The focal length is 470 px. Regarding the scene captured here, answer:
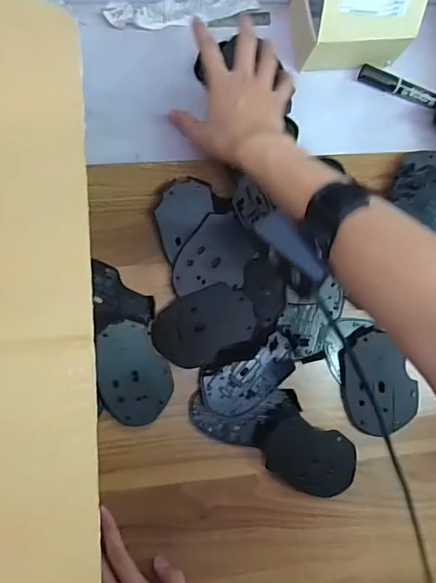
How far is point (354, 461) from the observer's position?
518mm

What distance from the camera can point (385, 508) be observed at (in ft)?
1.635

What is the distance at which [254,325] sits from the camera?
1.633 ft

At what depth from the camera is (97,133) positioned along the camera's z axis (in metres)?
0.558

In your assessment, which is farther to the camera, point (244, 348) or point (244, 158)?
point (244, 348)

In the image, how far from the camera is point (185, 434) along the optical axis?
510 mm

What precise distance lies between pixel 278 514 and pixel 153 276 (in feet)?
0.965

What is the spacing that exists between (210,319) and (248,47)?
0.287m

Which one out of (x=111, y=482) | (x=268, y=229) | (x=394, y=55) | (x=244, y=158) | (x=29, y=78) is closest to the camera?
(x=29, y=78)

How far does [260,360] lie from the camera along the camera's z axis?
515 mm

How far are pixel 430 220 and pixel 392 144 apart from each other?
0.124 metres

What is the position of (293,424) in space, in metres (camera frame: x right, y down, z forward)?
(0.080, 0.140, 0.502)

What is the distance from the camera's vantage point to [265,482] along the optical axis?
0.517 m

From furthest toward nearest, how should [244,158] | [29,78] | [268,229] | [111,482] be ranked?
[111,482], [244,158], [268,229], [29,78]

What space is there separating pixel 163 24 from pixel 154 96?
0.087m

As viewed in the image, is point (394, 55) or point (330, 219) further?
point (394, 55)

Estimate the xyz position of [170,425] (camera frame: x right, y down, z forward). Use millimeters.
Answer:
(-51, 144, 507)

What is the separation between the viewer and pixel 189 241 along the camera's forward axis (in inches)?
20.15

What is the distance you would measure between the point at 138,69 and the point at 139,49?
2.4 centimetres

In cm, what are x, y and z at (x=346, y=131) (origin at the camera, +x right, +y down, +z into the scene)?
(16.4, -20.5, 61.3)

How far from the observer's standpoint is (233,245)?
20.29 inches

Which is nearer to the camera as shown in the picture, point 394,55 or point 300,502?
point 300,502

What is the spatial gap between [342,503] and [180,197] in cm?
37.0
